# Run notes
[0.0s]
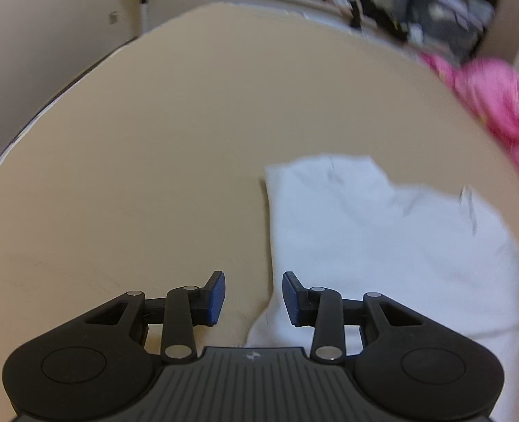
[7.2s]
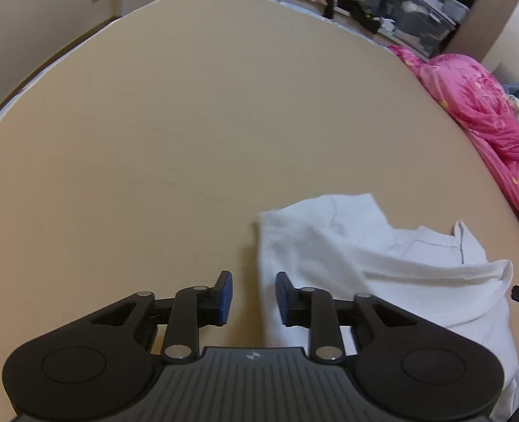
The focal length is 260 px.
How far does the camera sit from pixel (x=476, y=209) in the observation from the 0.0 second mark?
Approx. 30.6 cm
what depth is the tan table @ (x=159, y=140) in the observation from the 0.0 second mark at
Approx. 27.8 cm
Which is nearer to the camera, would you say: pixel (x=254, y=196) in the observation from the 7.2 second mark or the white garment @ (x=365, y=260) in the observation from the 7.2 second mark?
The white garment @ (x=365, y=260) in the observation from the 7.2 second mark
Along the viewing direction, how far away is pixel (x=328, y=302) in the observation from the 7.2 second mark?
Approx. 9.3 cm
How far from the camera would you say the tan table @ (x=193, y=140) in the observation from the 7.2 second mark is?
Approx. 28.0 cm
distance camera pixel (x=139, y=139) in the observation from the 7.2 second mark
Approx. 25.8 cm
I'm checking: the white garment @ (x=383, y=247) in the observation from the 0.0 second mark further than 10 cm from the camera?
Yes
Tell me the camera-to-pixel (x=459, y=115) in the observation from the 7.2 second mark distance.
Approx. 81.1 cm
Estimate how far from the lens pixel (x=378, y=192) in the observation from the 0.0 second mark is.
Approx. 26.9 cm
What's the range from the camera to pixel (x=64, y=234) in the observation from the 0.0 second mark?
Approx. 19.0 cm
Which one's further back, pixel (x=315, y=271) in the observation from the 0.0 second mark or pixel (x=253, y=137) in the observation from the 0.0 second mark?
Pixel (x=253, y=137) in the observation from the 0.0 second mark
